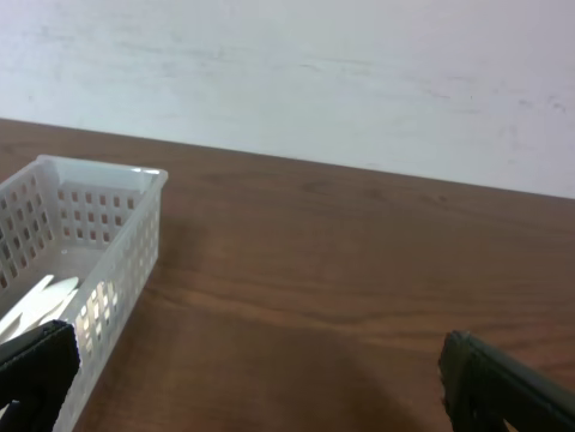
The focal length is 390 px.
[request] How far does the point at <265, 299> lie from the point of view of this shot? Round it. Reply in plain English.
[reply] The depth of the point at <265, 299> is 14 in.
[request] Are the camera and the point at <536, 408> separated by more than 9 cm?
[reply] no
